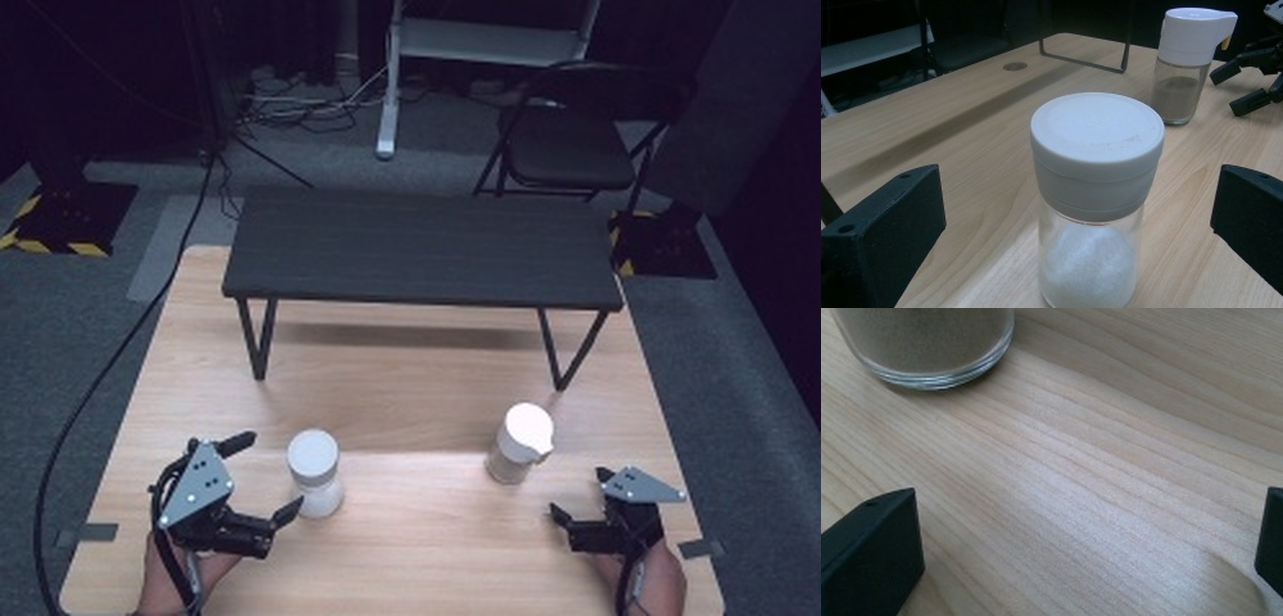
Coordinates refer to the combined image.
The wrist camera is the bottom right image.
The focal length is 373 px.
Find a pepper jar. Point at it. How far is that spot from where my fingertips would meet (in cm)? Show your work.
Where the fingertips would meet: pixel (1084, 498), depth ≈ 11.2 cm
Pepper jar: pixel (924, 324), depth ≈ 14.1 cm
Forward = object depth - fingertip depth = 14.1 - 11.2 = 2.9 cm
Right of the fingertips ≈ -5.8 cm
Down from the fingertips ≈ -6.5 cm
Total distance = √(forward² + right² + down²) = √(2.9² + (-5.8)² + (-6.5)²) = 9.2 cm
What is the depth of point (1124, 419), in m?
0.165
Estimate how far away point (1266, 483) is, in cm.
14.9
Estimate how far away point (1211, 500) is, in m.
0.143
